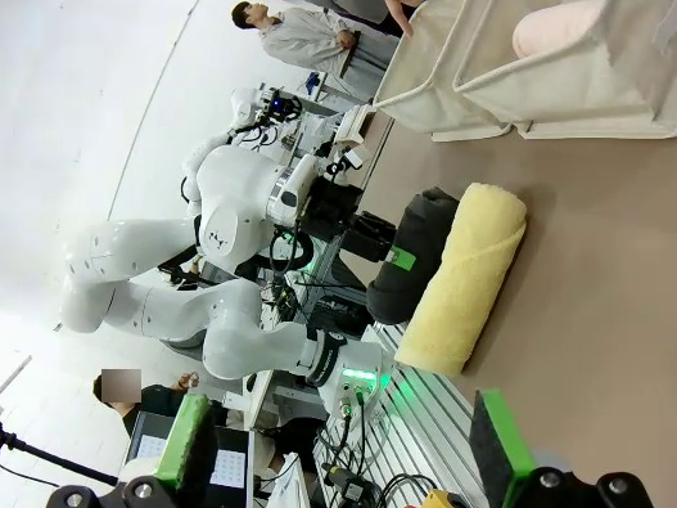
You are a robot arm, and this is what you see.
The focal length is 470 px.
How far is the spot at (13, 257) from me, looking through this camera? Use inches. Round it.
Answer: 155 in
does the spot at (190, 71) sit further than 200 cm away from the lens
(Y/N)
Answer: Y
